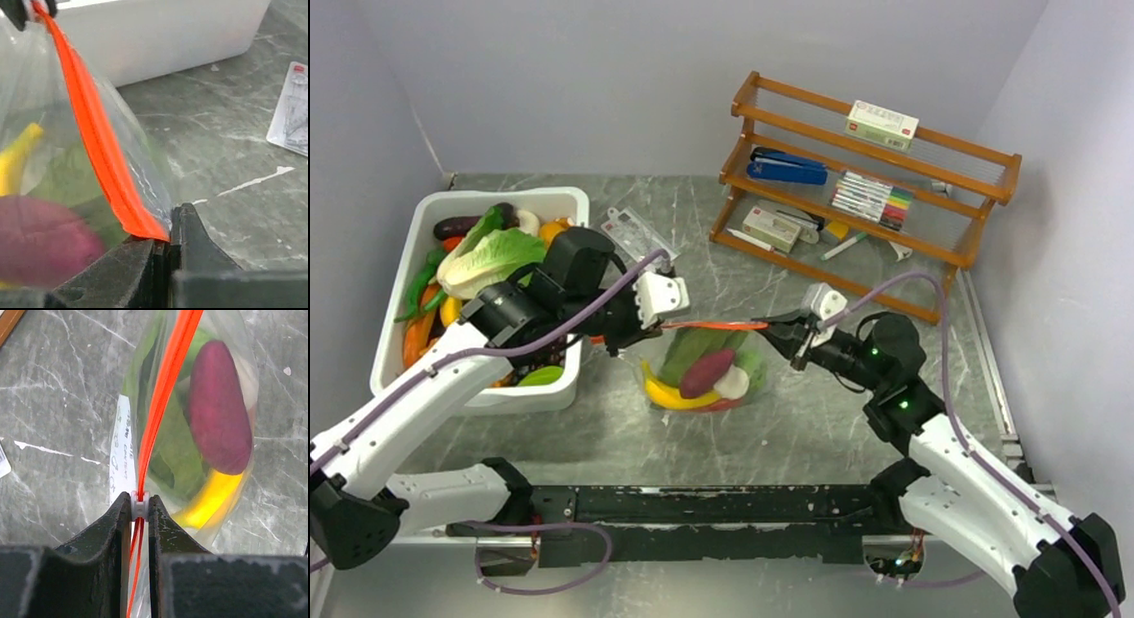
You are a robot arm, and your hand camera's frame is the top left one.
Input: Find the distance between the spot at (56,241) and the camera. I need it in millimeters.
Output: Approx. 220 mm.
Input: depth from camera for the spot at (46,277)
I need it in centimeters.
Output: Approx. 21.9 cm.
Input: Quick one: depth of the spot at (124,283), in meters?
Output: Approx. 0.082 m.
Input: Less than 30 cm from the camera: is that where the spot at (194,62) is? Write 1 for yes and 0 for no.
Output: 0
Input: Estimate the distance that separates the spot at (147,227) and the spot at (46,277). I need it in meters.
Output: Approx. 0.120 m.
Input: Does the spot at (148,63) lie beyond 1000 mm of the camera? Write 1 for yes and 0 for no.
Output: 0
